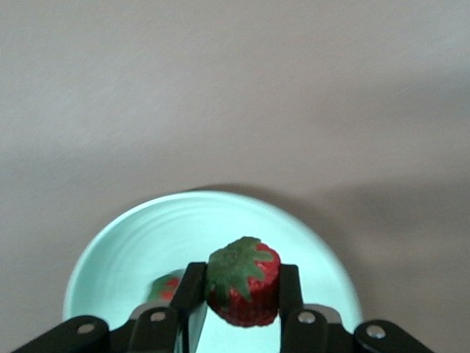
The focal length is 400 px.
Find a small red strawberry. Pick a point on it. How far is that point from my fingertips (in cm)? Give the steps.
Where the fingertips would meet: pixel (242, 301), depth ≈ 16.4 cm
Small red strawberry: pixel (241, 287), depth ≈ 14.3 cm
Ahead = object depth - fingertip depth = 14.3 - 16.4 = -2.1 cm
Right of the fingertips ≈ 0.1 cm
Down from the fingertips ≈ -1.3 cm
Straight-line distance = √(ahead² + right² + down²) = √((-2.1)² + 0.1² + (-1.3)²) = 2.5 cm
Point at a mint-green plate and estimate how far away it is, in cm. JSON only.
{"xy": [171, 231], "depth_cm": 27.6}
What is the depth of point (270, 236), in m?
0.27
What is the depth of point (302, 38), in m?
0.26
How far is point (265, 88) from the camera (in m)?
0.27
